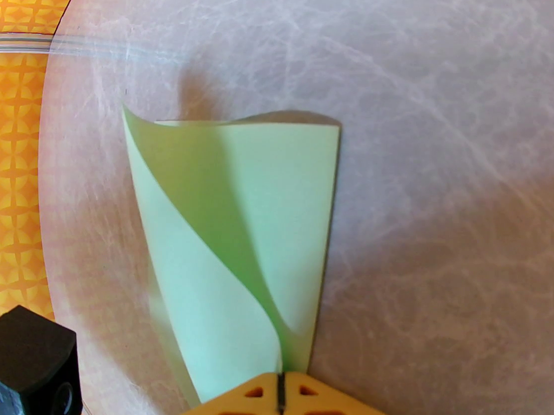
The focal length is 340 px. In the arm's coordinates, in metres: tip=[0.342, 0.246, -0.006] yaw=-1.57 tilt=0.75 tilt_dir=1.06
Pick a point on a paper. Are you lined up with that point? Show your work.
Paper: at (235, 201)
Going straight down, the gripper lands at: (290, 373)
Gap right in the picture ≈ -0.016 m
Gap up in the picture ≈ 0.051 m
Picture right, in the arm's axes = (cos(yaw), sin(yaw)) = (cos(-1.57), sin(-1.57)) = (0.001, -1.000)
Picture up, in the arm's axes = (-sin(yaw), cos(yaw)) = (1.000, 0.001)
Move = gap right × picture right + gap up × picture up = -0.016 × (0.001, -1.000) + 0.051 × (1.000, 0.001) = (0.051, 0.016) m
Target = tip + move = (0.342, 0.246) + (0.051, 0.016) = (0.393, 0.262) m
Length of the move = √(0.051² + 0.016²) = 0.053 m
Lined up (within 0.02 m)? 0.053 ≥ 0.02, so no
